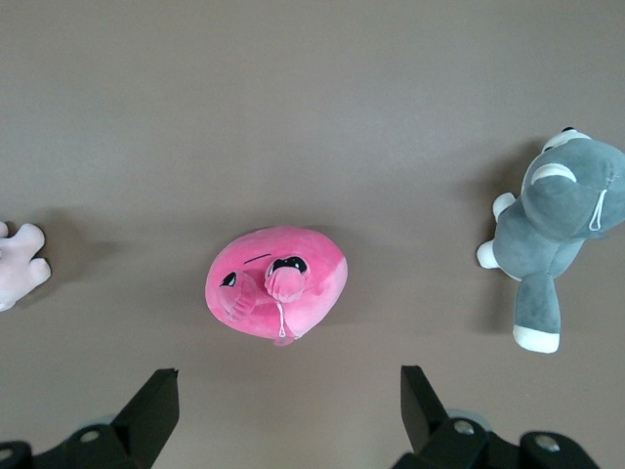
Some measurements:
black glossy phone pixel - Not in this picture.
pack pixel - Not in this picture.
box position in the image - Box not visible.
point-to-point distance the pink toy at <276, 282>–the spot at pixel <554, 89> - 46.4 cm.
